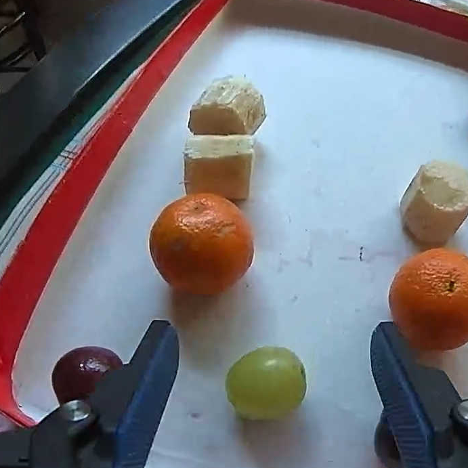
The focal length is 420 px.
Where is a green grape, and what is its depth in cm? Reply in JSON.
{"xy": [265, 382], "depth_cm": 11.6}
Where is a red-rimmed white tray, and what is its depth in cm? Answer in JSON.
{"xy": [371, 82], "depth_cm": 23.3}
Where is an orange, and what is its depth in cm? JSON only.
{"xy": [439, 296], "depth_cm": 12.6}
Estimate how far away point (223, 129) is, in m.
0.18
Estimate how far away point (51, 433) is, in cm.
6.4
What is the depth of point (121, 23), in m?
0.26
